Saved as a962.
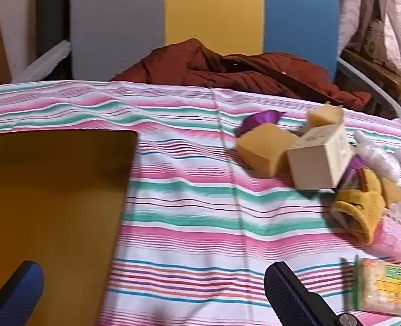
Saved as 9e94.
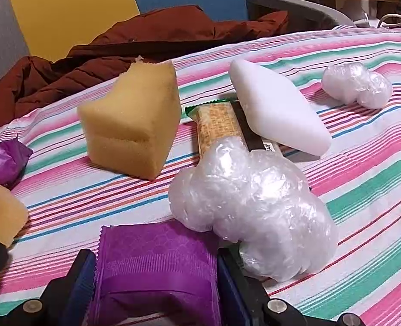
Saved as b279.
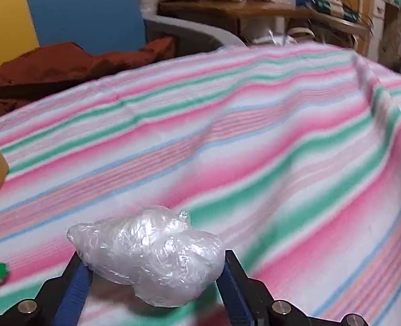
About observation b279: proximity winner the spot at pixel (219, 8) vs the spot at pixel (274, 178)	The spot at pixel (274, 178)
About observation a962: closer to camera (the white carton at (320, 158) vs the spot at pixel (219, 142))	The white carton at (320, 158)
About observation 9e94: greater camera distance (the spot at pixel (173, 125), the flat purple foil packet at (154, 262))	The spot at pixel (173, 125)
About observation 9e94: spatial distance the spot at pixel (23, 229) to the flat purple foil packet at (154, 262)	0.12 meters
